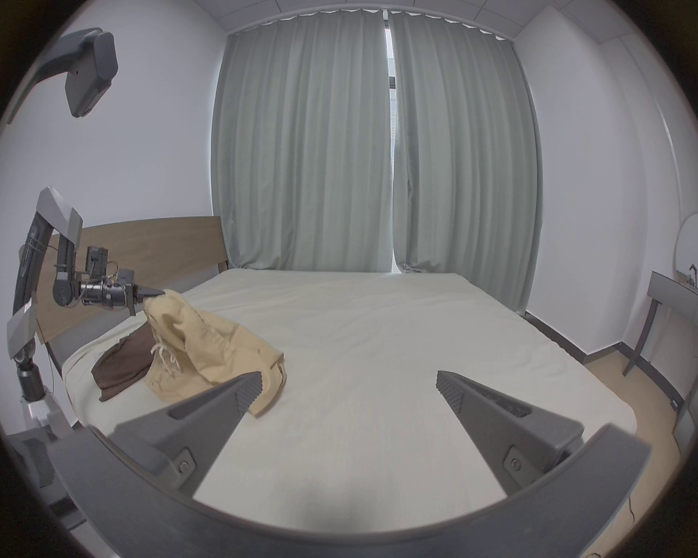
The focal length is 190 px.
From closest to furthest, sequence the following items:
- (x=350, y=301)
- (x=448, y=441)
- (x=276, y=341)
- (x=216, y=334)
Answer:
(x=448, y=441), (x=216, y=334), (x=276, y=341), (x=350, y=301)

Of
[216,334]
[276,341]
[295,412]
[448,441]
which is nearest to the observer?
[448,441]

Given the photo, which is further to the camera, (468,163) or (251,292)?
(468,163)

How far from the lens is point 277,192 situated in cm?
132.8

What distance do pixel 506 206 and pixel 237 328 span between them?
1.867 meters

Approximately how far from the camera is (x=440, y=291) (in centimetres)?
103.8

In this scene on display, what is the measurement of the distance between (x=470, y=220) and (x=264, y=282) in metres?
1.591

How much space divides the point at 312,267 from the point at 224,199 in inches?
38.15

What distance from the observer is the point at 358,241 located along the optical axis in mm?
1431

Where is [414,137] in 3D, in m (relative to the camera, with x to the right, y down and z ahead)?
(0.478, -1.025, 1.118)

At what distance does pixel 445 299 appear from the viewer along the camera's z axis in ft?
3.024

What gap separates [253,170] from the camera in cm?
128.9

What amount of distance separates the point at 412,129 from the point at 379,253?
970mm

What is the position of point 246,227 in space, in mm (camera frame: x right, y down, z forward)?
(-862, -443, 1439)

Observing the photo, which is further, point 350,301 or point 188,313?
point 350,301

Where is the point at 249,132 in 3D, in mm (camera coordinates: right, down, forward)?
(-811, -1198, 1182)

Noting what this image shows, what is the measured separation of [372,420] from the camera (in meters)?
0.324

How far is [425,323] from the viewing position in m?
0.698

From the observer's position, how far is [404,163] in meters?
1.191

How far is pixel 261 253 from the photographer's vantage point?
4.918ft

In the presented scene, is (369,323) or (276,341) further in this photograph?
(369,323)

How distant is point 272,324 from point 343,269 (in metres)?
0.895

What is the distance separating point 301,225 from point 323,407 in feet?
4.236
